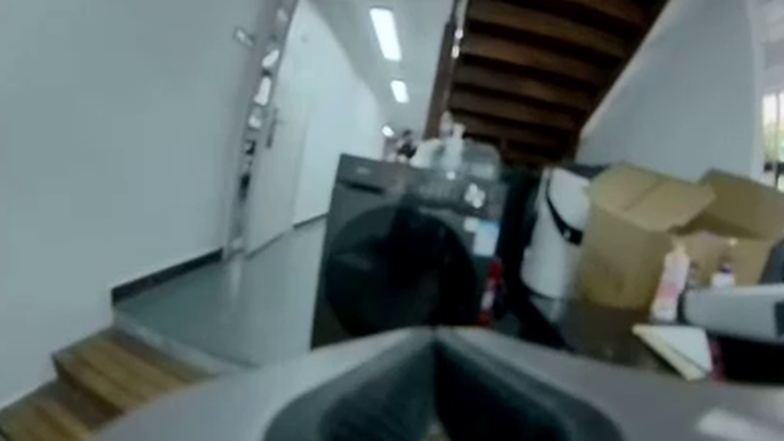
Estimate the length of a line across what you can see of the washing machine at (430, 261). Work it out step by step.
True size ≈ 57.1 cm
Endpoints: (323, 249), (490, 268)
Size in pixels = √((490 − 323)² + (268 − 249)²) = 168 px
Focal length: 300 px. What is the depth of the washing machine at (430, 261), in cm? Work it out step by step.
Depth = focal length × true size / size in pixels = 300 × 57.1 / 168 = 102.0 cm
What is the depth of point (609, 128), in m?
2.260
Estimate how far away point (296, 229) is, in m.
3.033
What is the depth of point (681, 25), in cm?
147.0
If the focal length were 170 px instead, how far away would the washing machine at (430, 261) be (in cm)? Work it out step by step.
Depth = focal length × true size / size in pixels = 170 × 57.1 / 168 = 57.8 cm
